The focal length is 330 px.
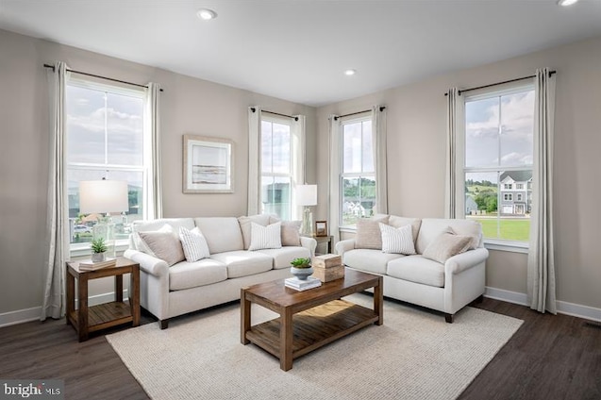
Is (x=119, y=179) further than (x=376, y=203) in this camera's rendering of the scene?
No

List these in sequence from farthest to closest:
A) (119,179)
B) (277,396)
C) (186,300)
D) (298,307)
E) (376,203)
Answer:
(376,203), (119,179), (186,300), (298,307), (277,396)

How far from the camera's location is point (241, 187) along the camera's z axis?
5.09 meters

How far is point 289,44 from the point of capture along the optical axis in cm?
355

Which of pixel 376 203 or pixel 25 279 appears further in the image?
pixel 376 203

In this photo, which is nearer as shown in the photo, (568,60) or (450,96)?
(568,60)

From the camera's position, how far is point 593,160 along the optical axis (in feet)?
11.1

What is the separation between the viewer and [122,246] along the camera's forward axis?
3.96 m

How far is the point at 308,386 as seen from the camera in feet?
7.26

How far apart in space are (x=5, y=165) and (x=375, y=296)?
3809mm

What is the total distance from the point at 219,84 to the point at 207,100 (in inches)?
12.8

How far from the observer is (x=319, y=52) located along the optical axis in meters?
3.75

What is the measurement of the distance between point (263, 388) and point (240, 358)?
1.49ft

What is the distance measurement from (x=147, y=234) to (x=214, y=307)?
1087 mm

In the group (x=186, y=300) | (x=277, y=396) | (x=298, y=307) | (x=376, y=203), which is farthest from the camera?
(x=376, y=203)

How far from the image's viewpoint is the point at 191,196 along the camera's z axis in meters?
4.56

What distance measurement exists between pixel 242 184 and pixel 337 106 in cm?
223

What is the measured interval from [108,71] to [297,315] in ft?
11.3

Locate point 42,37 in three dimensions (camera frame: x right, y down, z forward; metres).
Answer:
(-2.60, -1.64, 3.36)

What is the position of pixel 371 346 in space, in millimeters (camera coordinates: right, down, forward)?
(589, 1221, 2773)

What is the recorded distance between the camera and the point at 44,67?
3.41m

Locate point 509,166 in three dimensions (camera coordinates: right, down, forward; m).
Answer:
(2.55, -0.41, 4.07)

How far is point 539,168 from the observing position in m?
3.65
